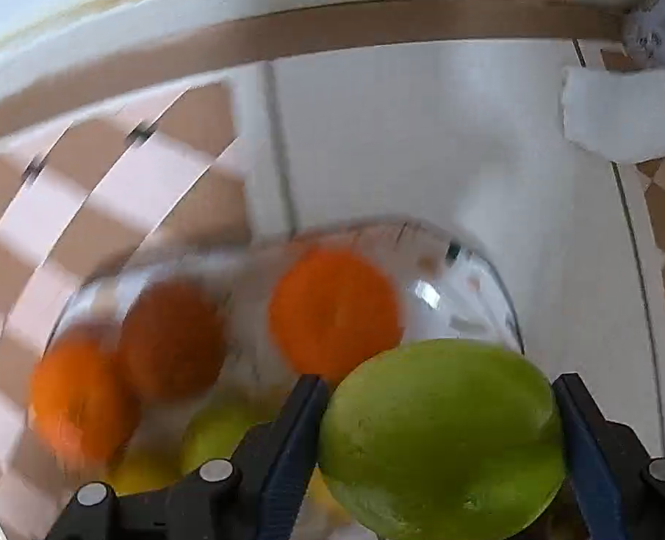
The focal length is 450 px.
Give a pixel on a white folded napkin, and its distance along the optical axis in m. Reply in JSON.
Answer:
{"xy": [617, 116], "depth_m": 0.268}

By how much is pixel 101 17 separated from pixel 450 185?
0.24m

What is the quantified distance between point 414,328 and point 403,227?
6.0 cm

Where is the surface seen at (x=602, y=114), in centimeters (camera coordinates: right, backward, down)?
(19.1, -27.1, -11.5)

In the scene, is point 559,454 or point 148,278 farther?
point 148,278

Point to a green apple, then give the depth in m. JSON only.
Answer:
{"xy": [442, 443], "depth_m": 0.085}

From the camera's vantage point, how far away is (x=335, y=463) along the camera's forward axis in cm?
9.5

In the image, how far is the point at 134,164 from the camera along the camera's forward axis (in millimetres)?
258

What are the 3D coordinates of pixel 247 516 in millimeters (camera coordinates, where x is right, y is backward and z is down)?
(-17, -71, 43)

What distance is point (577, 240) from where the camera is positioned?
273mm

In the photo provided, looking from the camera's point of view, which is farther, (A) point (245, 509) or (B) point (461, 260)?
(B) point (461, 260)

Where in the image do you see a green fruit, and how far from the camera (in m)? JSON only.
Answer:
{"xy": [220, 432], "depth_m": 0.209}

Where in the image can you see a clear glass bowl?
[470, 278]

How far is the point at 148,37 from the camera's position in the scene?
0.23 metres

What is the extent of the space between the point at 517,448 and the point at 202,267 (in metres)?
0.20

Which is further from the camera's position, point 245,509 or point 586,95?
point 586,95

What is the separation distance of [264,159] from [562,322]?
8.56 inches

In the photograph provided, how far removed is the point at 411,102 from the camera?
272mm

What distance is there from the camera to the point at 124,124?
25.9cm

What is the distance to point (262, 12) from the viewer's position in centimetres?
24.8

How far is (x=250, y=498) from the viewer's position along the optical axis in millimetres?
74
